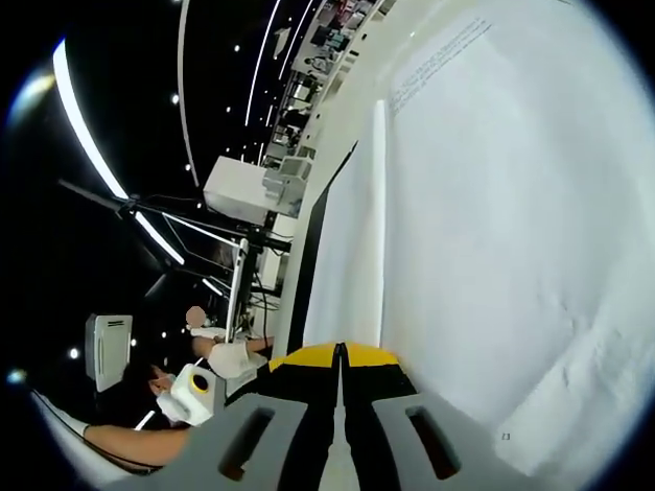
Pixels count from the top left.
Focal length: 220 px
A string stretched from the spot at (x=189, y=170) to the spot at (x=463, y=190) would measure 458.3 cm.
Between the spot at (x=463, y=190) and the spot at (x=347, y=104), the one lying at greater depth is the spot at (x=347, y=104).
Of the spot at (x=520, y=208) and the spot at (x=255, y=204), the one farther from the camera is the spot at (x=255, y=204).
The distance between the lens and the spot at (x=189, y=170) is 347.7 cm.
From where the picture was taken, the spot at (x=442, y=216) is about 8.7 cm away.
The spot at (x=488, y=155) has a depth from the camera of 6.6 cm.
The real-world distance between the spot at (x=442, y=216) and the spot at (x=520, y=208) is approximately 3.9 cm.
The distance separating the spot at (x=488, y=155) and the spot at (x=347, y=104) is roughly 51.1 cm.
